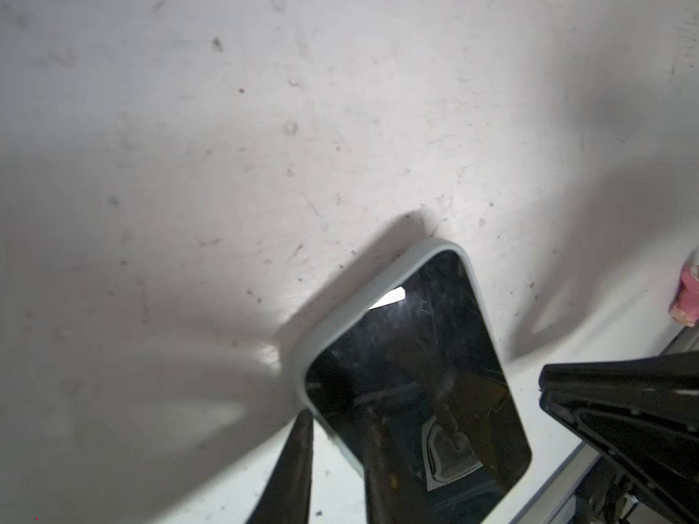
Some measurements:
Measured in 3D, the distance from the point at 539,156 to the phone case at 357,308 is 12 cm.
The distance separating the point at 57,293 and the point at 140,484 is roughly 5 cm.
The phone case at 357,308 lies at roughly 9 cm from the camera.
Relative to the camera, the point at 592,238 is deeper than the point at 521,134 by 6 cm.
